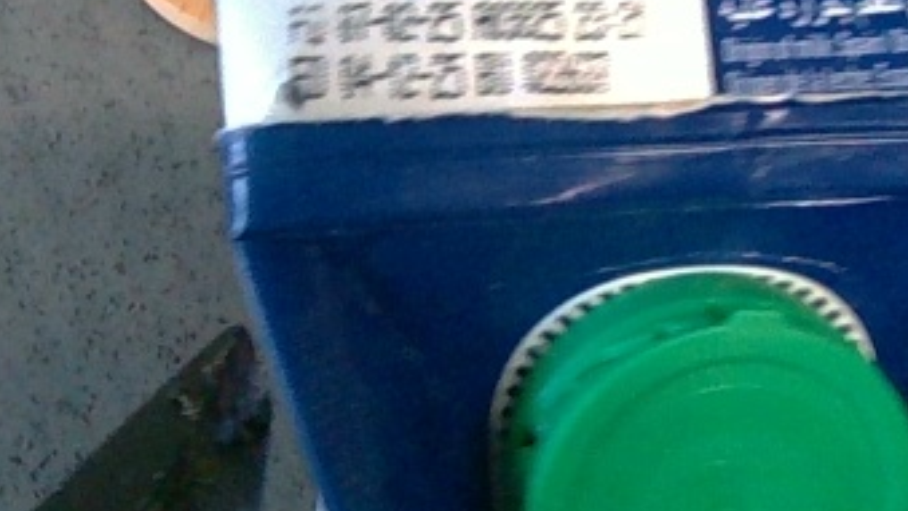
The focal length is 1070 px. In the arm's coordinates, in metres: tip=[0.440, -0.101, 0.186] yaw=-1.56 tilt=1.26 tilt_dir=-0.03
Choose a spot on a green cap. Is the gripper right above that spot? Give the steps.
Green cap: pixel (713, 469)
Where the gripper would land: (584, 343)
Error right in the picture: about 0.003 m
Error up in the picture: about -0.023 m
Picture right, in the arm's axes = (cos(yaw), sin(yaw)) = (cos(-1.56), sin(-1.56)) = (0.011, -1.000)
Picture up, in the arm's axes = (-sin(yaw), cos(yaw)) = (1.000, 0.011)
Move = error right * picture right + error up * picture up = 0.003 * (0.011, -1.000) + (-0.023) * (1.000, 0.011) = (-0.023, -0.003) m
Goal = tip + move = (0.440, -0.101) + (-0.023, -0.003) = (0.417, -0.104) m
Length of the move = sqrt((-0.023)^2 + (-0.003)^2) = 0.023 m
Lined up (within 0.02 m)? 0.023 >= 0.02, so no
